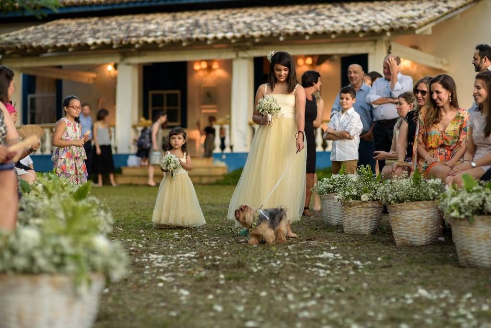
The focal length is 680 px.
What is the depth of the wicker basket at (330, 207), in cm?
849.2
